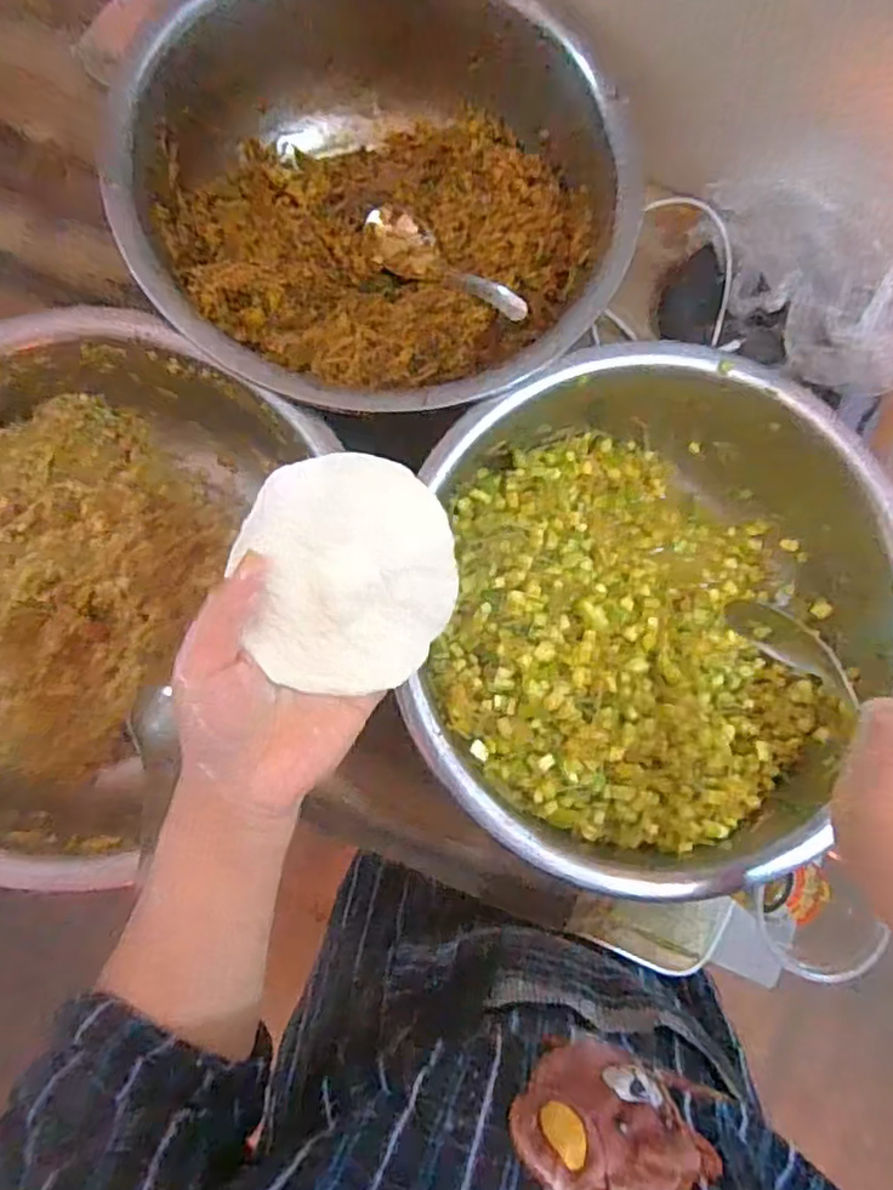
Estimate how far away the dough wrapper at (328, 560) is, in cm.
32.7
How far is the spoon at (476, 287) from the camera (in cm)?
54.9
